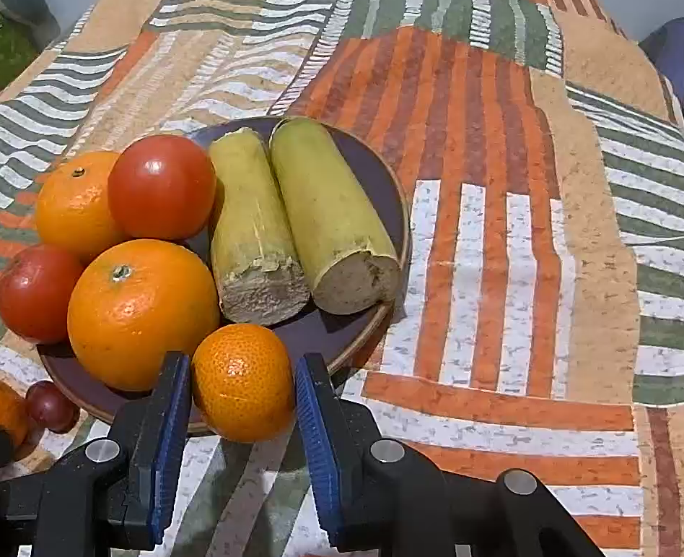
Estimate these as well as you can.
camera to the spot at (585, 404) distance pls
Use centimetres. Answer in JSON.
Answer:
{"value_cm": 15.6}
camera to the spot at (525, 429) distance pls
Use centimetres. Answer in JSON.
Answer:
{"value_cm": 15.2}
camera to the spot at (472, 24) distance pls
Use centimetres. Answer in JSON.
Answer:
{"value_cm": 32.6}
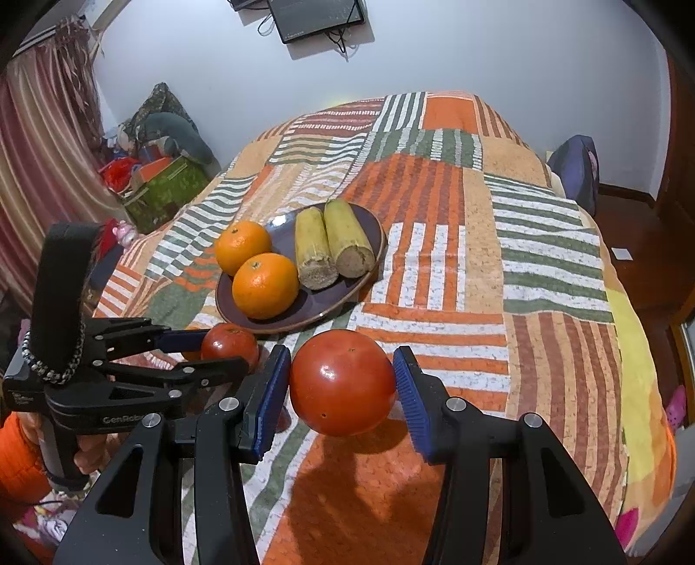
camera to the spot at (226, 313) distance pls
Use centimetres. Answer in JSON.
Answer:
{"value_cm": 25.5}
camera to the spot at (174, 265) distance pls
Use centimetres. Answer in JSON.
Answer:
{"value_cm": 36.5}
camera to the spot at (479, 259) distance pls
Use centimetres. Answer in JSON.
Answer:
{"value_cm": 20.8}
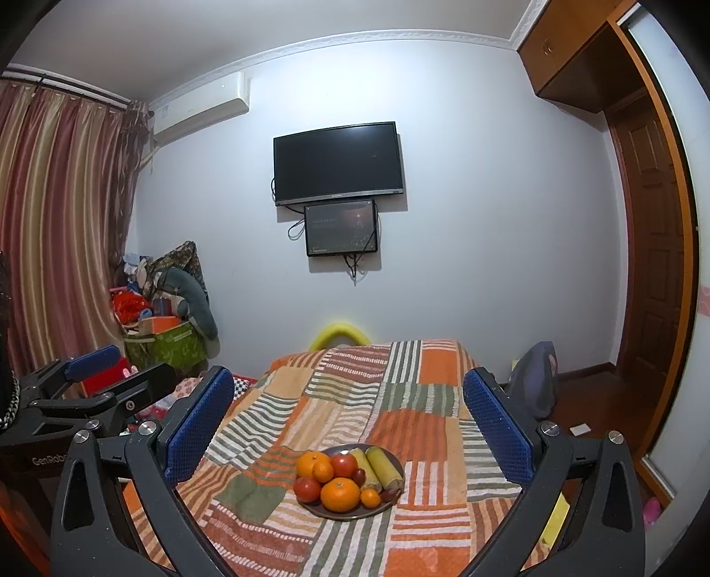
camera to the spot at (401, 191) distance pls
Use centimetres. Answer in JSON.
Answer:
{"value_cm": 138.3}
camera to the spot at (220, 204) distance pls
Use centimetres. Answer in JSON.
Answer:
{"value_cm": 160.6}
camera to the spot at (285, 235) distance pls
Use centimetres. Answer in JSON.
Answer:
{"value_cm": 157.9}
